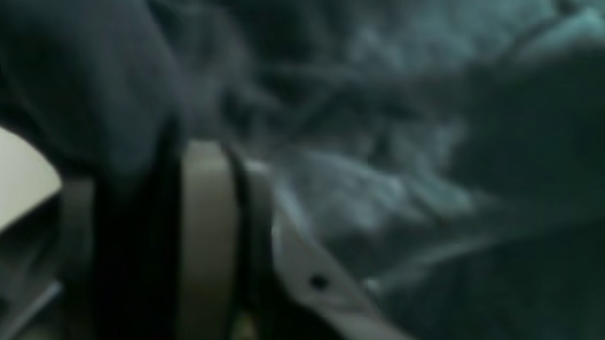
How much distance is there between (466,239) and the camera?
0.228 metres

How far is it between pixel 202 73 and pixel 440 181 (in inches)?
3.49

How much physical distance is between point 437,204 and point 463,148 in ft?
0.076

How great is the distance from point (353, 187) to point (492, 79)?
0.069 meters

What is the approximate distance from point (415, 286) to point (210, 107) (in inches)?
3.58

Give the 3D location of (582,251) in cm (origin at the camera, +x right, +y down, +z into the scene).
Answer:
(9.7, 3.0, 24.7)

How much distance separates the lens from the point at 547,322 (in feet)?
0.766

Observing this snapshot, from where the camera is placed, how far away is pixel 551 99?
0.825ft

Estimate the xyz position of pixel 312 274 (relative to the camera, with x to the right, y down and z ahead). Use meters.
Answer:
(0.001, 0.015, 0.090)

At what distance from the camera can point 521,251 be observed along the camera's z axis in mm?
237

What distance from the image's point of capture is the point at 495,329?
226 mm

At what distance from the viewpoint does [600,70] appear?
262 millimetres

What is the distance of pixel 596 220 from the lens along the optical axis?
0.830 ft

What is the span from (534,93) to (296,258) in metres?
0.179

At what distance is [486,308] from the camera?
227 millimetres

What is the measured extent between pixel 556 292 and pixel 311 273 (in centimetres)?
17.2

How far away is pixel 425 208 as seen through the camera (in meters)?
0.221

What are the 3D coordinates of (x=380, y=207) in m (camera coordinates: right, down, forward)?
(0.024, 0.013, 0.213)
